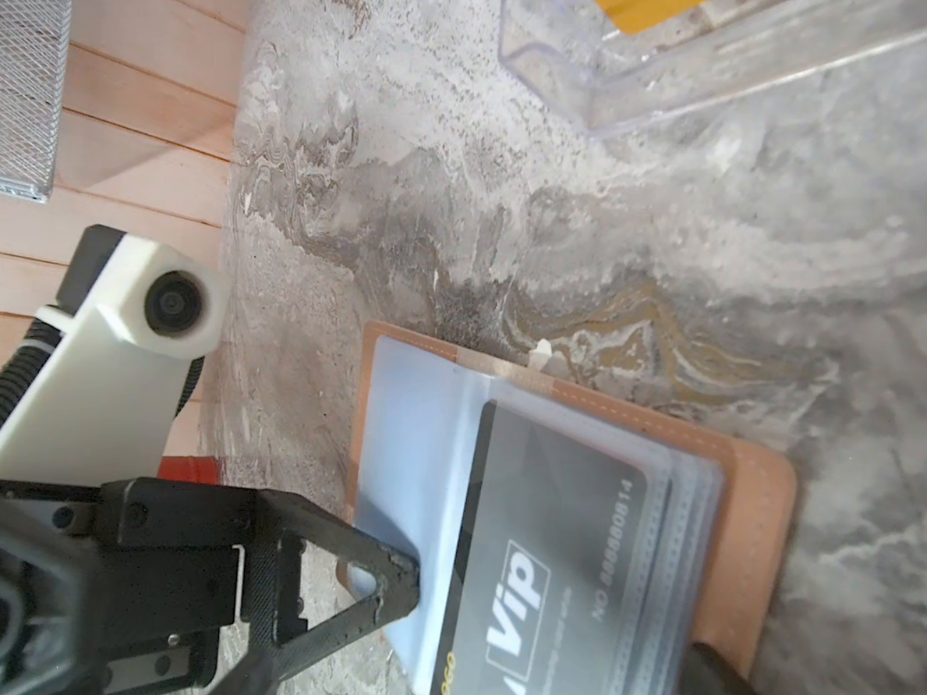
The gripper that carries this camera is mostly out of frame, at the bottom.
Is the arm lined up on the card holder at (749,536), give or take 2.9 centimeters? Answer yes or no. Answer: no
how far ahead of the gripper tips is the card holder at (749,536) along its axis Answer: Measured along the approach axis, the fingertips are short of the card holder at (749,536) by 0.3 inches.
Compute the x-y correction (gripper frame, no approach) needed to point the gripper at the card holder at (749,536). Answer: The in-plane displacement from the gripper axis to the card holder at (749,536) amounts to 1.9 inches right and 0.9 inches up.
